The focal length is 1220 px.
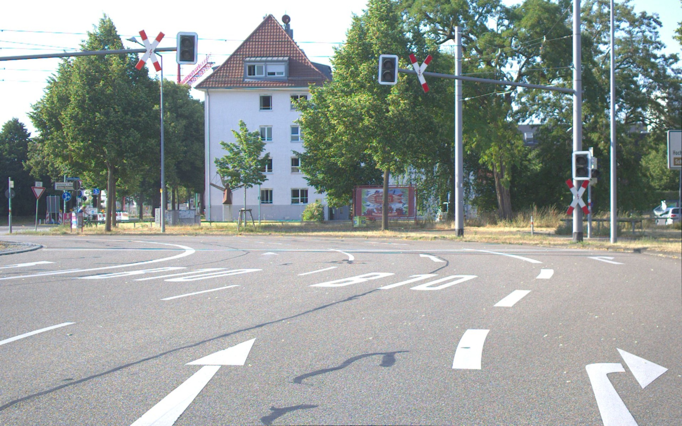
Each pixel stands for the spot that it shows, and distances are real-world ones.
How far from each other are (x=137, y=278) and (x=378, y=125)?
3283cm

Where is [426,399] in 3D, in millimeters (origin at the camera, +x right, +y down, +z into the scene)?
(670, 1441, 9256)

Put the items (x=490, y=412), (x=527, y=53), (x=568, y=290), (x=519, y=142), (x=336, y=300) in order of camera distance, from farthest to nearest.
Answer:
(x=519, y=142) > (x=527, y=53) > (x=568, y=290) > (x=336, y=300) > (x=490, y=412)

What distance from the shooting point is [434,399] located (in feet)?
30.1

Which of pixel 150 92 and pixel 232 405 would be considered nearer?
pixel 232 405

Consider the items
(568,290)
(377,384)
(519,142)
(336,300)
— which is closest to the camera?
(377,384)

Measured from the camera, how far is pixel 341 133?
58127 millimetres

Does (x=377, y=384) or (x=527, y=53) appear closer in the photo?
(x=377, y=384)

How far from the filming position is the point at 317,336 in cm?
1310

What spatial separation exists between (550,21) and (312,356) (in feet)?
160

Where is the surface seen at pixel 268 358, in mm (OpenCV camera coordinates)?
(-658, 1389, 11357)

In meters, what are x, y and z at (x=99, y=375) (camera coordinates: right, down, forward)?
(-2.01, 1.39, 10.22)

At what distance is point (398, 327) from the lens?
13973 millimetres

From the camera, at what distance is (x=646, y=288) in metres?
20.3

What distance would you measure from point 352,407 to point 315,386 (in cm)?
101

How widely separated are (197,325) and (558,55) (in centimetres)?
4685

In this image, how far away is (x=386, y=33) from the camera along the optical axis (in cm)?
5458

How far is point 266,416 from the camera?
334 inches

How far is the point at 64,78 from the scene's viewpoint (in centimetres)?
6882

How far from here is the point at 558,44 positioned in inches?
2379

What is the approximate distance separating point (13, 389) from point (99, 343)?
9.07 ft

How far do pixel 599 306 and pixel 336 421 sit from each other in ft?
30.5
